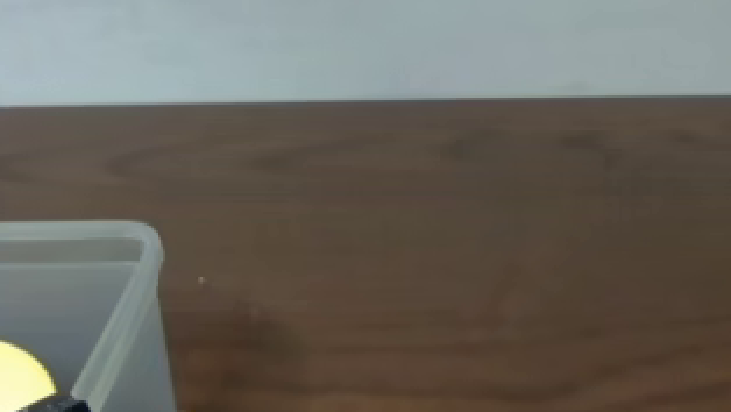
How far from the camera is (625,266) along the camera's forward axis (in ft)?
1.327

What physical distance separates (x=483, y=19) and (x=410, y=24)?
0.055 metres

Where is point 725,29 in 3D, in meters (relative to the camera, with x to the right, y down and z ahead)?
(0.277, -0.136, 0.550)

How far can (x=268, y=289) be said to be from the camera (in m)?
0.417

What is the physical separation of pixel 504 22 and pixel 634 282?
0.837ft

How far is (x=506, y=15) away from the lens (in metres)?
0.564

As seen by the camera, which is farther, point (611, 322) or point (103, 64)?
point (103, 64)

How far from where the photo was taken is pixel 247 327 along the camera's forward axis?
39.2 centimetres

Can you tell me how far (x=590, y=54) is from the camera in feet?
1.881

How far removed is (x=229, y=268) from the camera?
43.5 centimetres

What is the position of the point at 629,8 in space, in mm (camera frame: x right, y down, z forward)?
(200, -150, 550)

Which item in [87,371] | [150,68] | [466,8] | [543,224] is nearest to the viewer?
[87,371]

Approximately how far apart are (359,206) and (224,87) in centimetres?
20.0

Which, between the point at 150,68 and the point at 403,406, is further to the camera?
the point at 150,68

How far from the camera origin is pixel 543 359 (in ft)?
1.151

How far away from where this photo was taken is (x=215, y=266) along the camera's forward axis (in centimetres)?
43.8

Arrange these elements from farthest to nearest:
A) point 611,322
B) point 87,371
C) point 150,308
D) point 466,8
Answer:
point 466,8 > point 611,322 > point 150,308 > point 87,371

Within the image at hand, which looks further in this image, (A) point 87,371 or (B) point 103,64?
(B) point 103,64

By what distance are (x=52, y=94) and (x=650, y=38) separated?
1.574 feet

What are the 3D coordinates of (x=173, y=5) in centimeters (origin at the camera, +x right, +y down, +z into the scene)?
(-14.3, -15.2, 58.8)

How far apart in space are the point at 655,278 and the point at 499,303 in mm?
88

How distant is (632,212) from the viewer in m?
0.449

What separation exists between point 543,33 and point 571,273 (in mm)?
237
